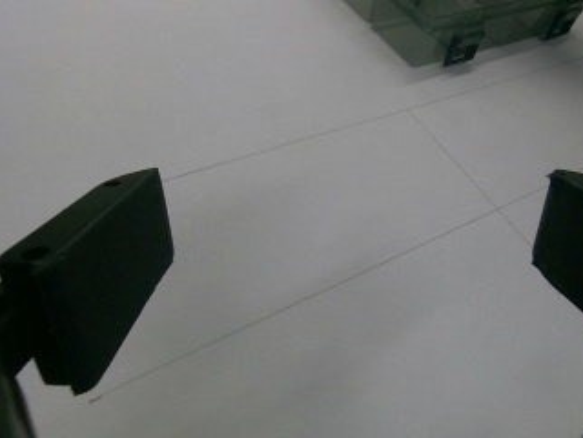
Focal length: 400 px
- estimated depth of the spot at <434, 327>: 18 centimetres
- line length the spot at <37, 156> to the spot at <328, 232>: 16 centimetres
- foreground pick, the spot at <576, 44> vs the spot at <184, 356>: the spot at <184, 356>
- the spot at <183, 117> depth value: 25 centimetres
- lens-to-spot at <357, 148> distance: 24 centimetres
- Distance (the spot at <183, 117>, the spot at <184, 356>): 15 centimetres
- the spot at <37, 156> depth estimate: 23 centimetres
